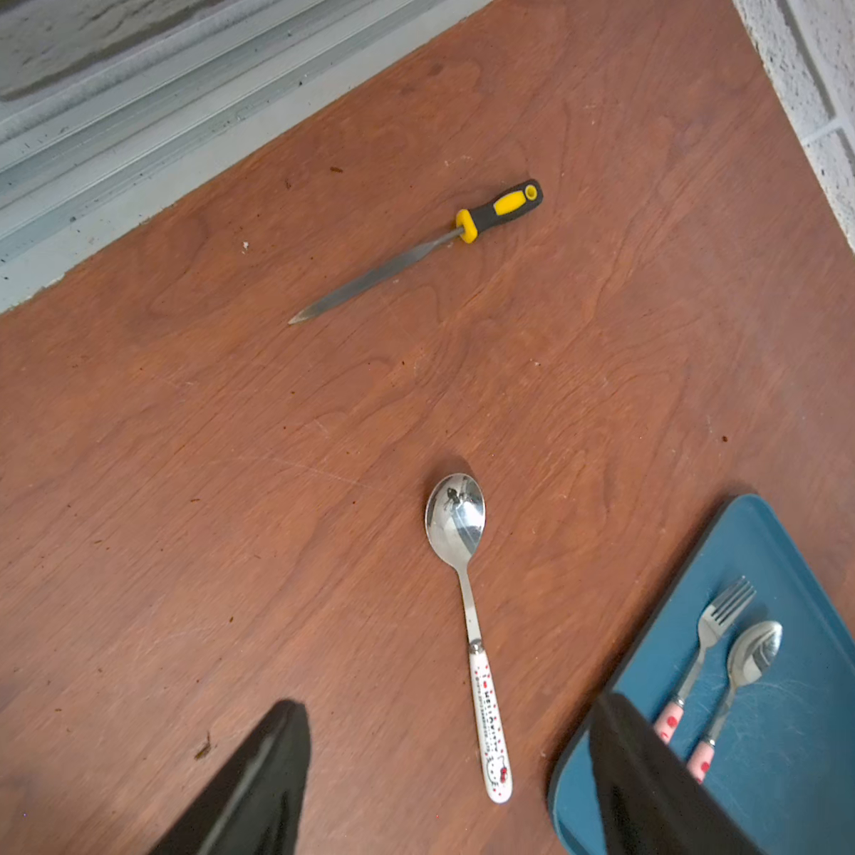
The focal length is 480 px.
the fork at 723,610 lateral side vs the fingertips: right
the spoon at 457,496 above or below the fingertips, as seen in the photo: above
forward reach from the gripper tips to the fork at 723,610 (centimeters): 20.4
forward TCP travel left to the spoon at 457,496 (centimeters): 15.9
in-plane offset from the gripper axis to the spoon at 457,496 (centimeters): right 0.1; down 5.9
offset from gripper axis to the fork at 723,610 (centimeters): right 20.2; down 18.4
